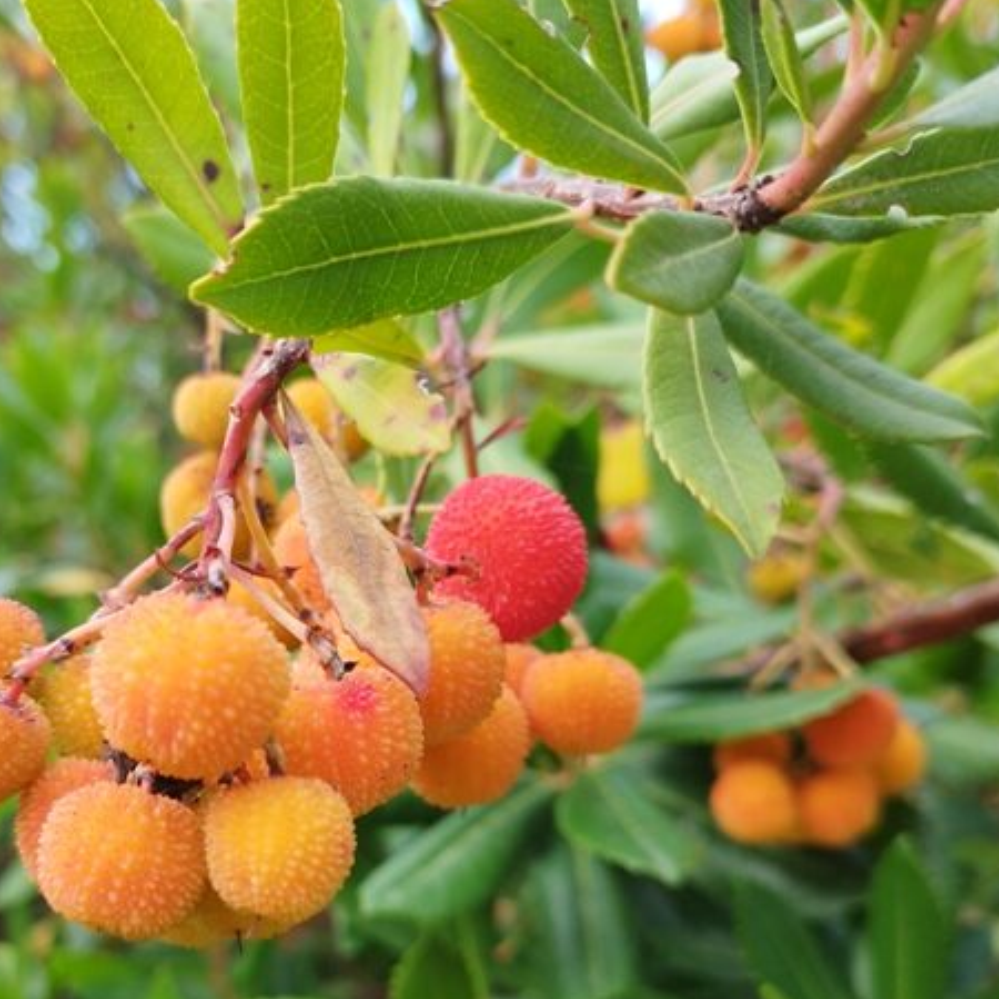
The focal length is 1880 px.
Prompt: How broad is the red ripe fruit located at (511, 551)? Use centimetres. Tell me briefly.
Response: Close to 1.7 cm.

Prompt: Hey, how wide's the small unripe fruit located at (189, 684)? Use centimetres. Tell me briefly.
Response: About 1.8 cm across.

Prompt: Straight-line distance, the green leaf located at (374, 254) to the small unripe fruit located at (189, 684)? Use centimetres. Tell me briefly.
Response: Estimated: 4.3 cm.

